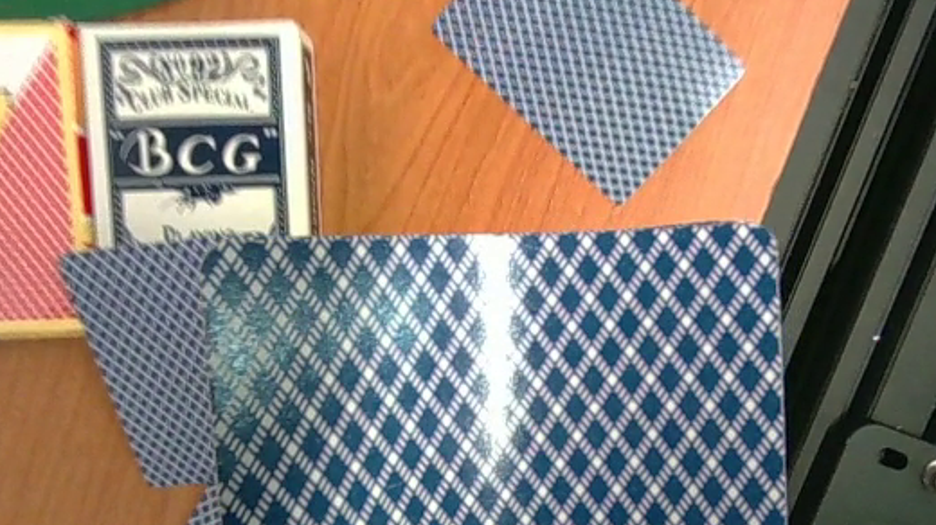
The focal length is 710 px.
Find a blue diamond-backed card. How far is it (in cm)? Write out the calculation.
Pixel: (495, 506)
Edges: (220, 506), (785, 488)
Apparent size = sqrt((785 - 220)^2 + (506 - 488)^2) = 565 px
True size: about 5.6 cm
Distance = focal length * true size / apparent size = 710 * 5.6 / 565 = 7.0 cm
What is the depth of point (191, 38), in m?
0.205
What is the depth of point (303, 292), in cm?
6.5
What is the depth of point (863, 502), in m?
0.238
